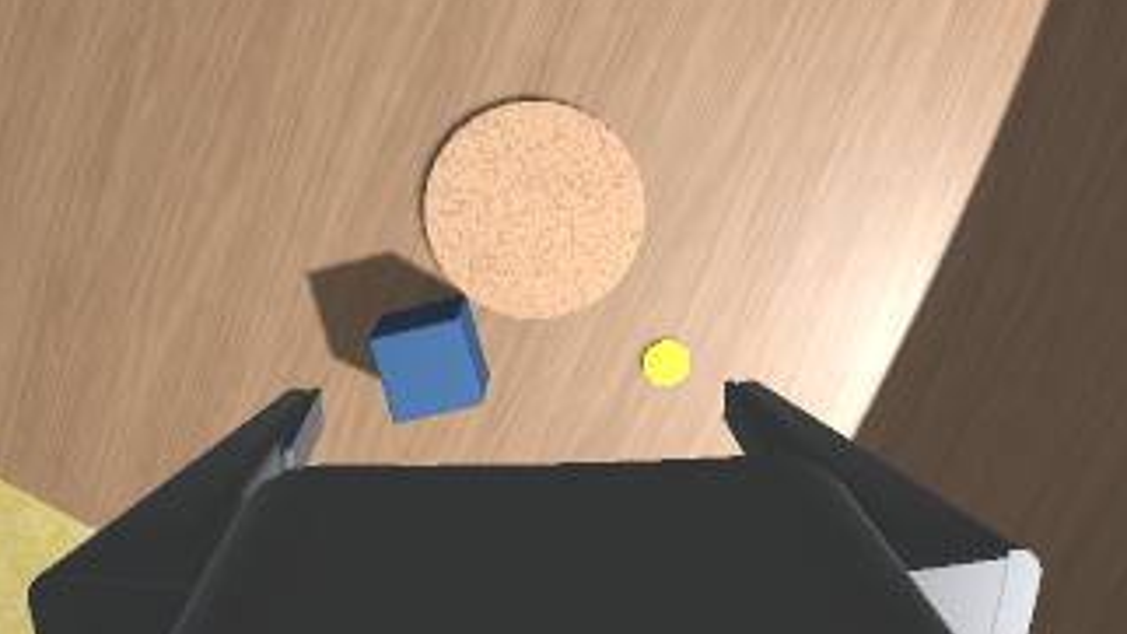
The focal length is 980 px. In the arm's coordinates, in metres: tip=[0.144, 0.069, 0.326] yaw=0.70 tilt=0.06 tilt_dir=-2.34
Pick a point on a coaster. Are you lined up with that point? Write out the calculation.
Coaster: at (533, 208)
Going straight down, the gripper lands at: (544, 185)
Gap right in the picture ≈ -0.005 m
Gap up in the picture ≈ -0.010 m
Picture right, in the arm's axes = (cos(yaw), sin(yaw)) = (cos(0.70), sin(0.70)) = (0.765, 0.644)
Picture up, in the arm's axes = (-sin(yaw), cos(yaw)) = (-0.644, 0.765)
Move = gap right × picture right + gap up × picture up = -0.005 × (0.765, 0.644) + (-0.010) × (-0.644, 0.765) = (0.003, -0.011) m
Target = tip + move = (0.144, 0.069) + (0.003, -0.011) = (0.147, 0.058) m
Length of the move = √(0.003² + (-0.011)²) = 0.011 m
Lined up (within 0.02 m)? 0.011 < 0.02, so yes
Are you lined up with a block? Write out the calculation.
Block: at (428, 359)
Going straight down, the gripper lands at: (544, 185)
Gap right in the picture ≈ -0.050 m
Gap up in the picture ≈ -0.068 m
Picture right, in the arm's axes = (cos(yaw), sin(yaw)) = (cos(0.70), sin(0.70)) = (0.765, 0.644)
Picture up, in the arm's axes = (-sin(yaw), cos(yaw)) = (-0.644, 0.765)
Move = gap right × picture right + gap up × picture up = -0.050 × (0.765, 0.644) + (-0.068) × (-0.644, 0.765) = (0.006, -0.084) m
Target = tip + move = (0.144, 0.069) + (0.006, -0.084) = (0.150, -0.015) m
Length of the move = √(0.006² + (-0.084)²) = 0.084 m
Lined up (within 0.02 m)? 0.084 ≥ 0.02, so no
